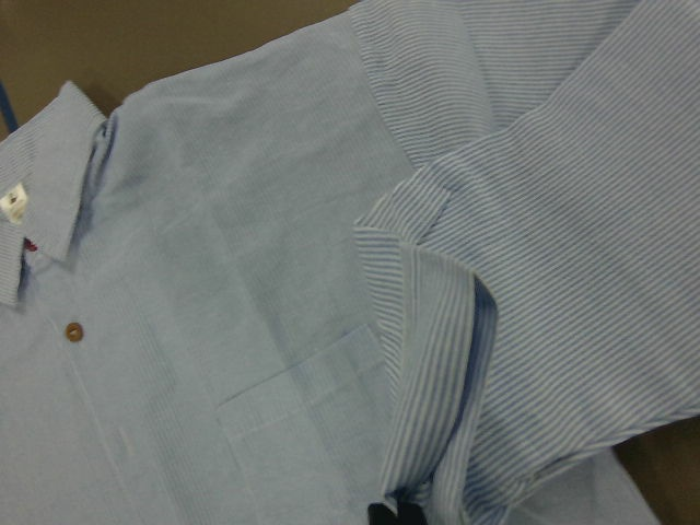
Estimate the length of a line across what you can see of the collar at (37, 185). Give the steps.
Actual size ≈ 15.8 cm
Edges: (4, 303), (66, 83)
Size in the image = √((66 - 4)² + (303 - 83)²) = 229 px
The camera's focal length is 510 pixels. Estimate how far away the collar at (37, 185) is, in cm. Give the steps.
Depth = focal length × actual size / size in the image = 510 × 15.8 / 229 = 35.2 cm
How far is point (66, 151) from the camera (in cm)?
33.7
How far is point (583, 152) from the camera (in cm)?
24.8
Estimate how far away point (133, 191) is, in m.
0.331
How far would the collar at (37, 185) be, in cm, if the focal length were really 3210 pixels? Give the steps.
Depth = focal length × actual size / size in the image = 3210 × 15.8 / 229 = 221.5 cm
